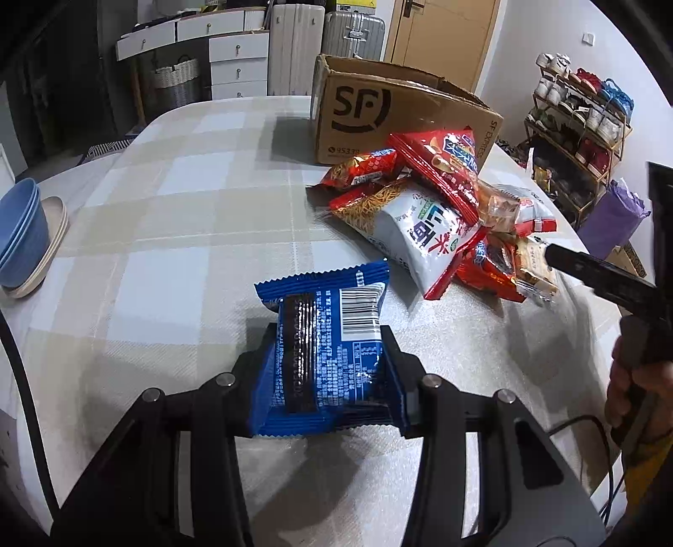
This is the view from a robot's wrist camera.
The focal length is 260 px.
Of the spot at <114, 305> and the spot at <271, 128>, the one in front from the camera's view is the spot at <114, 305>.
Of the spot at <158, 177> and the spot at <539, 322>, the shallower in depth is the spot at <539, 322>.
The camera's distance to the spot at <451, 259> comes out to 0.186 meters.
